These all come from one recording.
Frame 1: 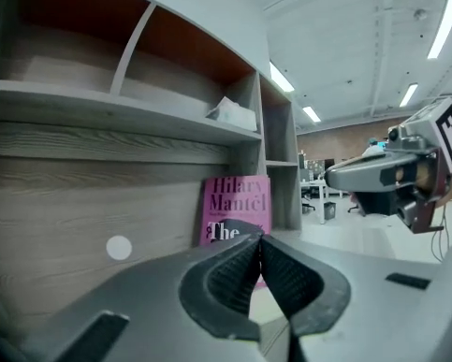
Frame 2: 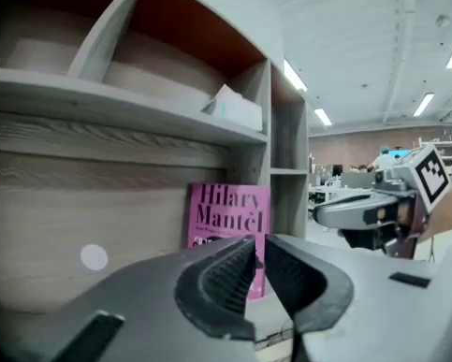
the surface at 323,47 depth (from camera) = 116.8 cm
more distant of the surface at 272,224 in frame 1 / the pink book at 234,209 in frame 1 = The surface at 272,224 in frame 1
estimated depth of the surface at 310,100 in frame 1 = 279.5 cm
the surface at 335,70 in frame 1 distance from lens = 161.9 cm
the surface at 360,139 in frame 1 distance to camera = 314.3 cm
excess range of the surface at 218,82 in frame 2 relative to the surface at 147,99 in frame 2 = 20.0 cm
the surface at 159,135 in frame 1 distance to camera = 27.7 cm
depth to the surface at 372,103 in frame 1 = 214.5 cm
